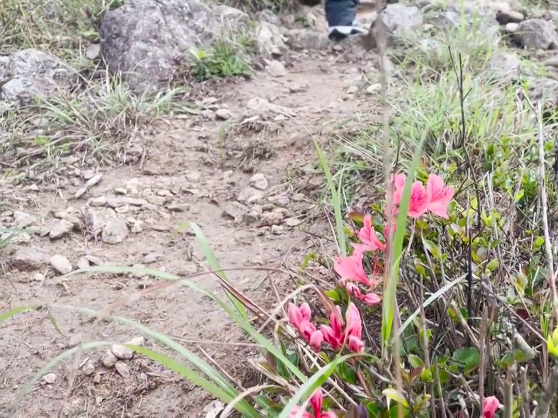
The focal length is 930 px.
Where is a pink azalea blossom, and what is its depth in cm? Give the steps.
Location: (304, 324)
Edges: (289, 302), (320, 348)
Size in pixels = sqrt((320 - 289)**2 + (348 - 302)**2) = 55 px
Real size ~ 5.4 cm
Distance from the camera = focal length * real size / size in pixels = 930 * 5.4 / 55 = 91.3 cm
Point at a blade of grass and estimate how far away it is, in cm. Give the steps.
Location: (398, 248)
Edges: (382, 356), (425, 130)
Size in pixels = sqrt((425 - 382)**2 + (356 - 130)**2) = 230 px
Real size ~ 21.1 cm
Distance from the camera = focal length * real size / size in pixels = 930 * 21.1 / 230 = 85.3 cm
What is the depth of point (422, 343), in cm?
98.8
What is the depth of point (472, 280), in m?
1.015
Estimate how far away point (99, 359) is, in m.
1.332
